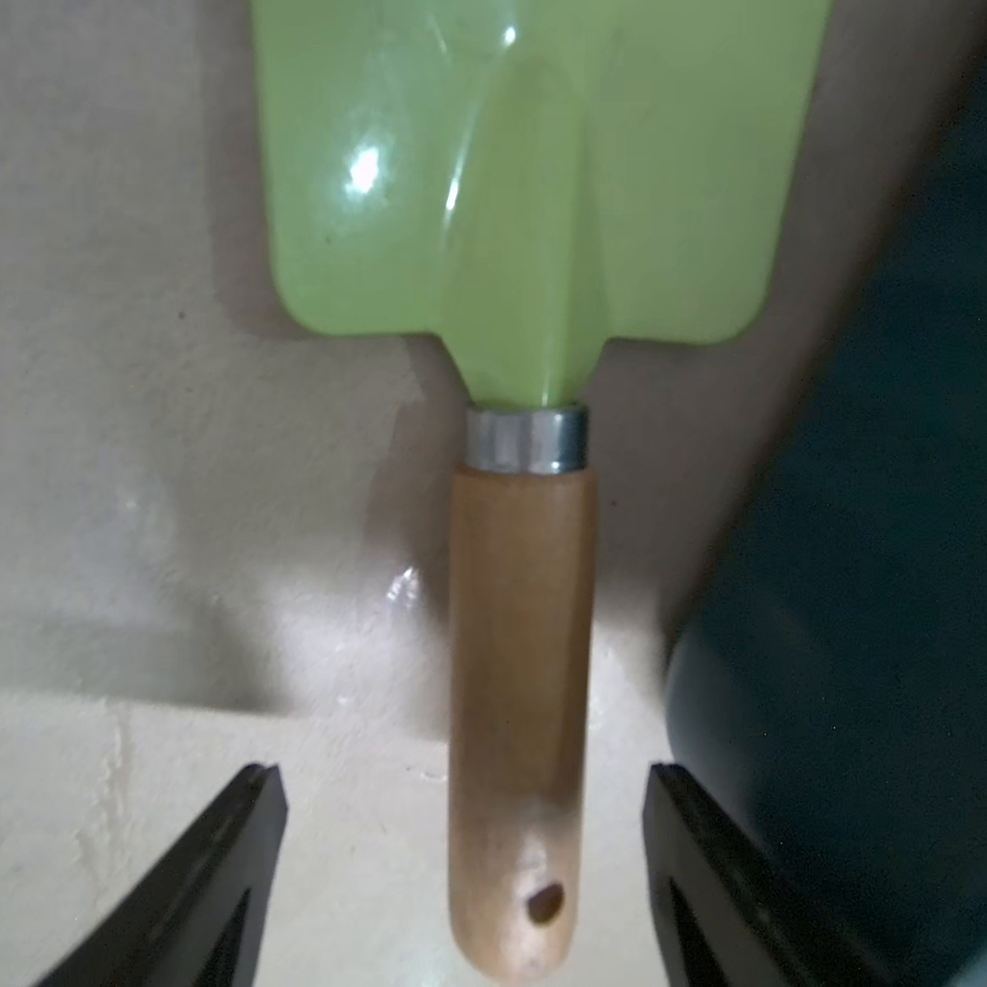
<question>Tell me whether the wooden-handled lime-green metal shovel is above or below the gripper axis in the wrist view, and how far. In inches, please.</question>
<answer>Up 3.5in.</answer>
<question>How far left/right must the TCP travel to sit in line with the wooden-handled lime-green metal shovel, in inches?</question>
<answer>Right 0.3in.</answer>
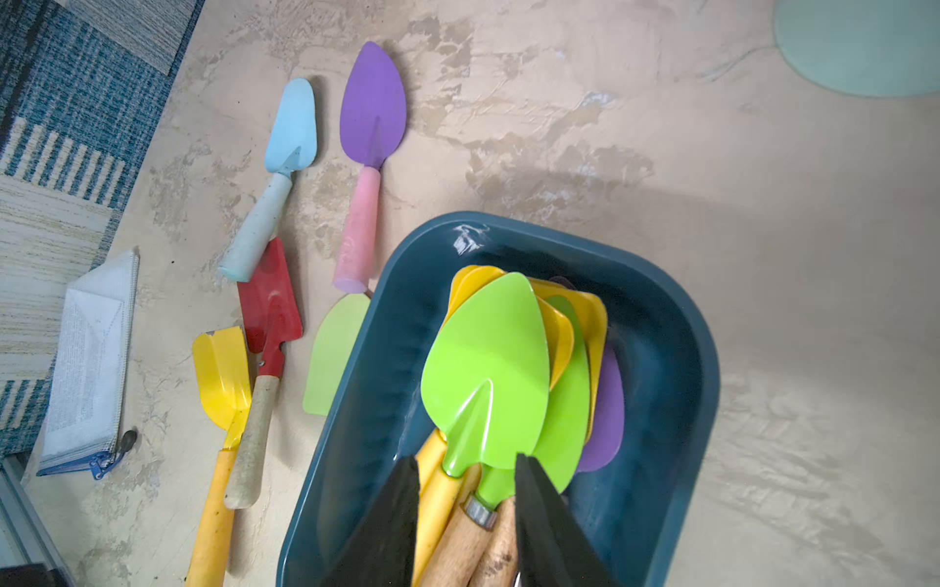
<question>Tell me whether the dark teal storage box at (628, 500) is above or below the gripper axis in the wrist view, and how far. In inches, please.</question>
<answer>Down 3.1in.</answer>
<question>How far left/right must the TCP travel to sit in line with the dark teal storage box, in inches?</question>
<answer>Right 3.3in.</answer>
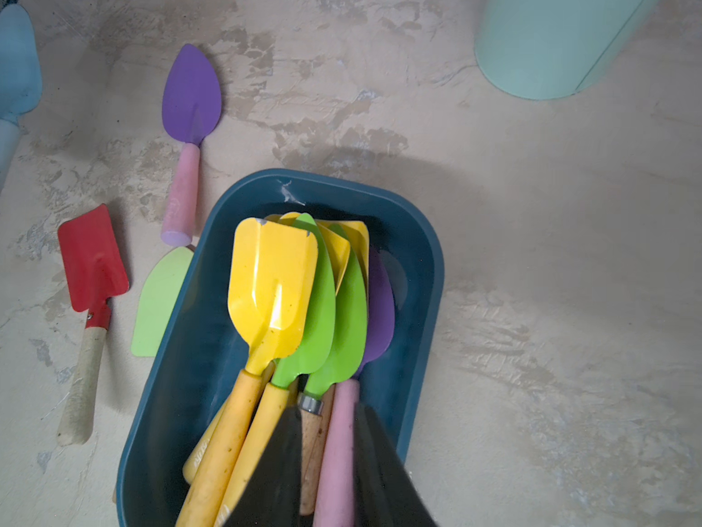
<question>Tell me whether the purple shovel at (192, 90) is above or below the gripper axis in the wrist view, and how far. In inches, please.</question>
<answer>Up 3.3in.</answer>
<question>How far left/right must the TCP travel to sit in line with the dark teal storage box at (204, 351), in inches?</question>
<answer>Left 3.8in.</answer>
